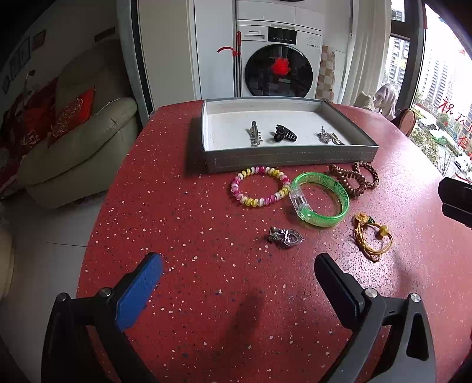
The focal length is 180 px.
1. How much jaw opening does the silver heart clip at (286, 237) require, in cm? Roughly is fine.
~2 centimetres
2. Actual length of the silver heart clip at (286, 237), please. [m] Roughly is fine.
~0.03 metres
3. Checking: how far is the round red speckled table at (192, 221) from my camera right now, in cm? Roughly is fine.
~19 centimetres
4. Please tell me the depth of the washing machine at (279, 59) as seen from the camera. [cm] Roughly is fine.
~92 centimetres
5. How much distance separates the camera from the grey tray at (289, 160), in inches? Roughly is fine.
~9 inches
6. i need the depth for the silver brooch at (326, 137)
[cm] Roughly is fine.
~29 centimetres
